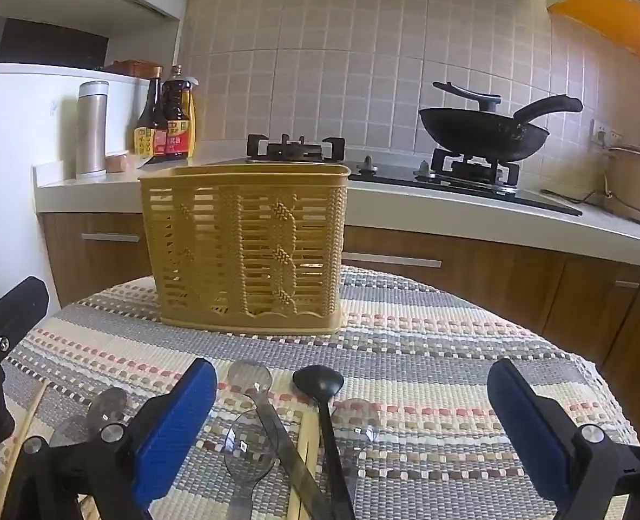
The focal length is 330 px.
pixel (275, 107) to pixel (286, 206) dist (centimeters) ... 82.1
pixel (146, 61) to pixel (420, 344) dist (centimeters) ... 105.4
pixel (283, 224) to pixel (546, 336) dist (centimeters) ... 51.8
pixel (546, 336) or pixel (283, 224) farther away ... pixel (546, 336)
